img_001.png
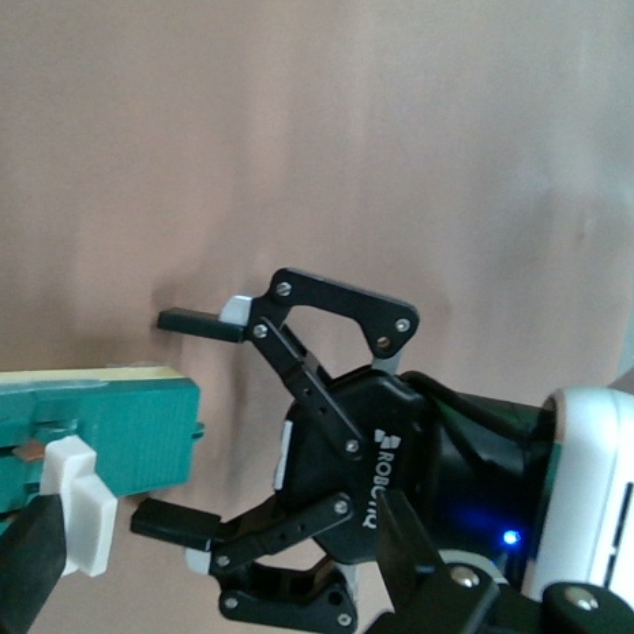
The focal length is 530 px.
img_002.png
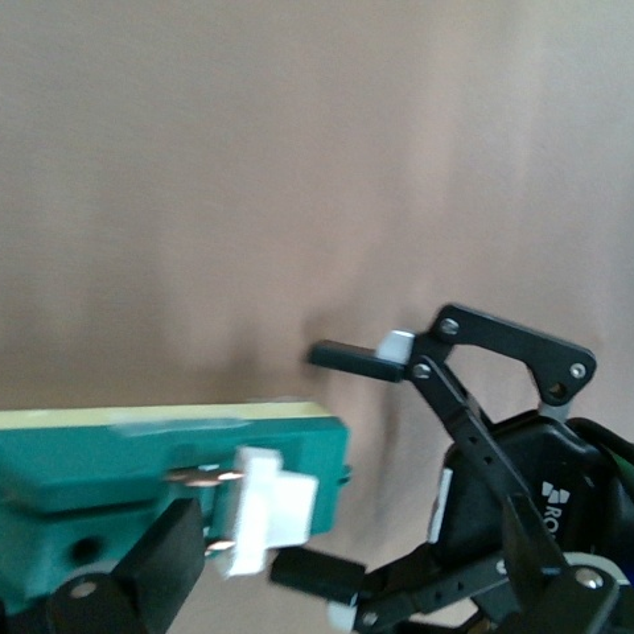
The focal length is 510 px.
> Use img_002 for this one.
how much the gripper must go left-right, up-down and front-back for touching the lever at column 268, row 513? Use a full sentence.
To touch the lever at column 268, row 513, the robot must shift its gripper 2.8 centimetres left, 0.3 centimetres down and 0.2 centimetres forward.
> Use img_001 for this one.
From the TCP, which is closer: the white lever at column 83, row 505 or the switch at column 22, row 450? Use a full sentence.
Comparing distances from the fingertips to the white lever at column 83, row 505 and to the switch at column 22, row 450, the shorter one belongs to the white lever.
